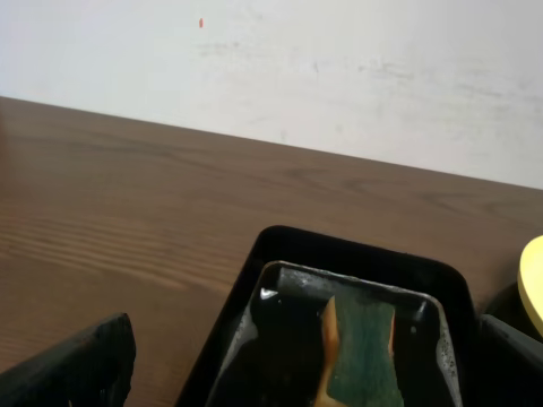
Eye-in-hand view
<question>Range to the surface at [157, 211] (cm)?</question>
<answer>The camera is 41.5 centimetres from the surface at [157, 211].</answer>
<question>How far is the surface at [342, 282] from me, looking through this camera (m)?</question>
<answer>0.340 metres from the camera.</answer>
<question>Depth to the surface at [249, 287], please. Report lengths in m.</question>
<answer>Its depth is about 0.314 metres.</answer>
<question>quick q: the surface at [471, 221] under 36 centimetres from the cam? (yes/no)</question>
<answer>no</answer>
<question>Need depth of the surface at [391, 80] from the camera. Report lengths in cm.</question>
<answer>The surface at [391, 80] sits about 51.9 centimetres away.</answer>
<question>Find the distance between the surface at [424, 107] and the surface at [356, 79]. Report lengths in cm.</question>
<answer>approx 11.1 centimetres</answer>
